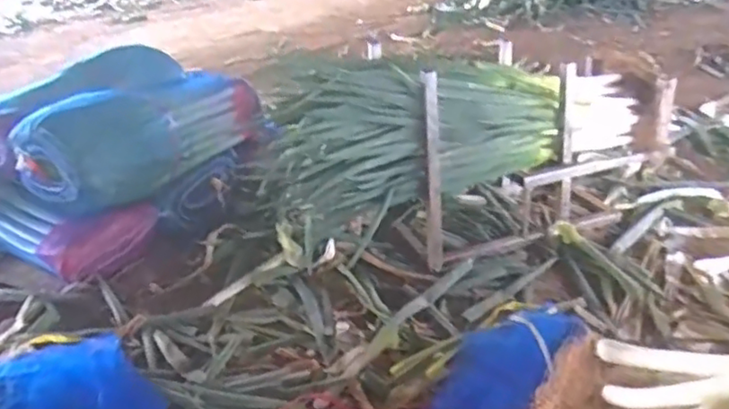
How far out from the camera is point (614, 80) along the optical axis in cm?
145.2

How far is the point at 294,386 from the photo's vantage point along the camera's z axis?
42.82 inches

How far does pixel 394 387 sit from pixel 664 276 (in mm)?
629

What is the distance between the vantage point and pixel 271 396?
41.84 inches

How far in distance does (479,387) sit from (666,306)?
1.514 feet

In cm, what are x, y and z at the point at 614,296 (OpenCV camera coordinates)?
(49.0, 18.0, 124.9)

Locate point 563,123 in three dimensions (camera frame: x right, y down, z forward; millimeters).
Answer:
(420, -172, 1348)

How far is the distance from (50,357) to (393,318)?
1.960ft

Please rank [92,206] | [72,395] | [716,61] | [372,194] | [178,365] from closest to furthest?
1. [72,395]
2. [178,365]
3. [372,194]
4. [92,206]
5. [716,61]

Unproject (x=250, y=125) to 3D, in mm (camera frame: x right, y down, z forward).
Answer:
(-309, -216, 1732)

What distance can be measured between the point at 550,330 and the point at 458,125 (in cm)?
43.8

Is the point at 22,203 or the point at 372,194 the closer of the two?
the point at 372,194

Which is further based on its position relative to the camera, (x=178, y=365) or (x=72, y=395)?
(x=178, y=365)

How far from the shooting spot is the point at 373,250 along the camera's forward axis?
1444mm

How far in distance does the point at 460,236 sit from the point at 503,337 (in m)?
0.377

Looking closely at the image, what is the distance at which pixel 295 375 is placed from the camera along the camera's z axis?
1.110m

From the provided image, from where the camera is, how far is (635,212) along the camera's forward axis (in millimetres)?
1510

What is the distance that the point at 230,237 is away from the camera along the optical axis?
150.6cm

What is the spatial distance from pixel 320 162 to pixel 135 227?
54.0cm

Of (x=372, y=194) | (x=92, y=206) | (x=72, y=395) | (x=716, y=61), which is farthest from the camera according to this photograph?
(x=716, y=61)

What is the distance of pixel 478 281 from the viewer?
131.2cm

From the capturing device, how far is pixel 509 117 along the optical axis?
1.288 meters

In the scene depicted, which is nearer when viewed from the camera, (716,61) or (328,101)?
(328,101)
